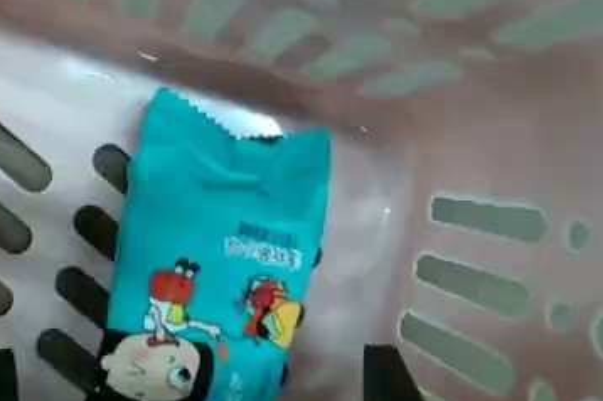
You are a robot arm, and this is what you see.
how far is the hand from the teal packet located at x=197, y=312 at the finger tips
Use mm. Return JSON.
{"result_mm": 12}
